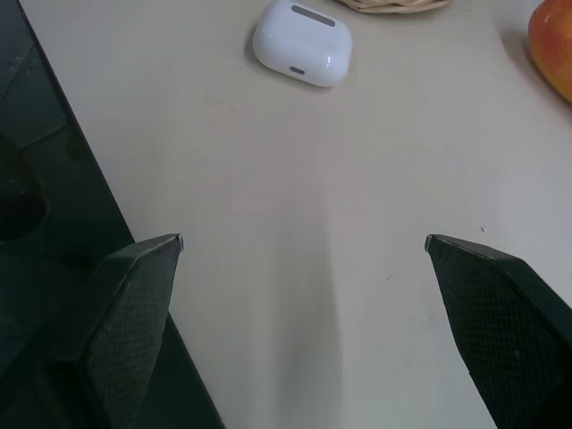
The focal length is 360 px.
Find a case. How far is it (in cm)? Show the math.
Location: (302, 41)
Edges: (257, 24), (350, 63)
Size in pixels = √((350 - 257)² + (63 - 24)²) = 101 px
Real size ≈ 5.8 cm
Distance = focal length · real size / size in pixels = 360 · 5.8 / 101 = 20.7 cm
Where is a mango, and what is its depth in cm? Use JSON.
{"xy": [552, 54], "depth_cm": 27.5}
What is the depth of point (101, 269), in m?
0.070
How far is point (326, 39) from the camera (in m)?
0.204
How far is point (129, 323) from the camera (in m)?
0.066
